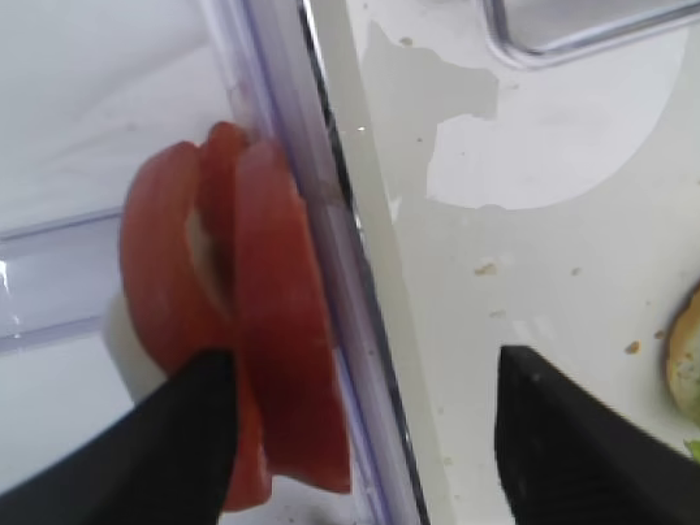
Q: am i right that the spot at pixel [193, 489] is further from camera than the spot at pixel [609, 465]
A: Yes.
Q: Give me the depth of the spot at pixel [55, 212]. Report lengths in millimetres. Reply in plain English.
A: The spot at pixel [55, 212] sits about 168 mm away.
Q: Which is closer to where the photo was taken from, the spot at pixel [24, 342] or the spot at pixel [159, 448]? Reply in plain English.
A: The spot at pixel [159, 448], I think.
Q: distance from the spot at pixel [275, 322] to the spot at pixel [55, 212]? Report lengths in millimetres. Reply in plain English.
A: Estimated: 88 mm.
Q: Depth to the spot at pixel [415, 356], please. Report lengths in millimetres. Reply in plain English.
A: 195 mm, roughly.
